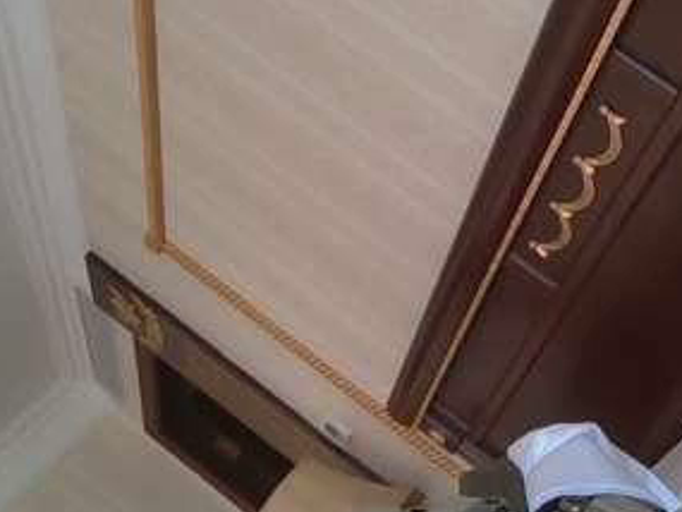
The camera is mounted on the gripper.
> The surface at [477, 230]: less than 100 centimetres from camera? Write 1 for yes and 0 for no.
0
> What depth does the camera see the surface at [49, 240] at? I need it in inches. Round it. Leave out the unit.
121
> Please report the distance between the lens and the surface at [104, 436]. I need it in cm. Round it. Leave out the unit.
388
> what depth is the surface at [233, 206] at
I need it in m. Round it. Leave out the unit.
2.18
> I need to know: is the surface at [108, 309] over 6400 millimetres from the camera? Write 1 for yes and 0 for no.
0
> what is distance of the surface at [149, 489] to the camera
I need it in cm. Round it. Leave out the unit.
379
